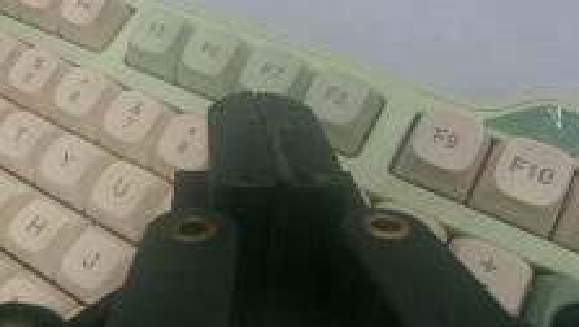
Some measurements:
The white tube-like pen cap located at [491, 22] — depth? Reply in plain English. I can't spot any white tube-like pen cap.
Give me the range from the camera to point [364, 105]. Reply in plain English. From where the picture was taken, point [364, 105] is about 5.6 inches away.
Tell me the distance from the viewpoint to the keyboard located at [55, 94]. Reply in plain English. The keyboard located at [55, 94] has a depth from the camera of 6.1 inches.
